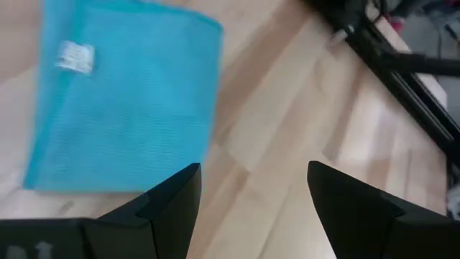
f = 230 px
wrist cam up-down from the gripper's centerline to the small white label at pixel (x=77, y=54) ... up by 5.2 centimeters
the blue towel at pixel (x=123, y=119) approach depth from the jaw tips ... 6.5 centimeters
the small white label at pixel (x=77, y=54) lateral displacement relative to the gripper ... left by 11.9 centimeters
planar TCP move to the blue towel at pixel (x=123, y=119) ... left by 8.9 centimeters / up by 0.6 centimeters
